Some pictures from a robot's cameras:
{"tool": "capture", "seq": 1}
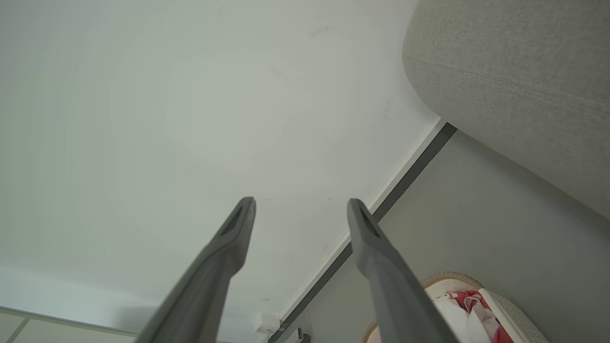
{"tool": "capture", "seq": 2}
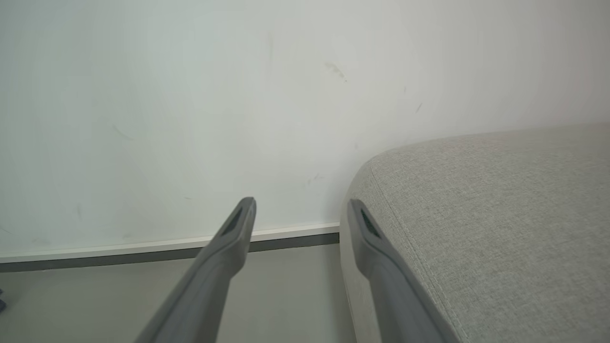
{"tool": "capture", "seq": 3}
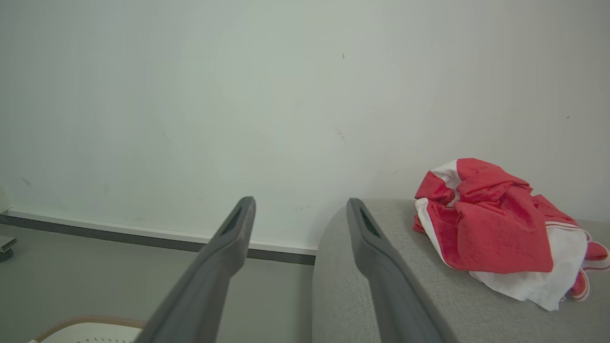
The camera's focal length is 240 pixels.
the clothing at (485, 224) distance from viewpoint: 267 millimeters.
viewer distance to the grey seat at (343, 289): 327 millimeters.
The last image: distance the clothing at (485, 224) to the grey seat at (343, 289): 197 millimeters.
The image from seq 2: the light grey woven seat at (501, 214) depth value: 191 millimeters.
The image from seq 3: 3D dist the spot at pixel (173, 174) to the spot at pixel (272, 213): 290 millimeters.
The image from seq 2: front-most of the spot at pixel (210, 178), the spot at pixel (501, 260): The spot at pixel (501, 260).
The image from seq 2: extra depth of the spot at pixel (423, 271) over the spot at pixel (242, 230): 102 millimeters.
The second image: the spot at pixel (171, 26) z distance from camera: 355 millimeters.
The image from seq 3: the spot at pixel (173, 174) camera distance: 628 millimeters.
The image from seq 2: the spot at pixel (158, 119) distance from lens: 437 millimeters.
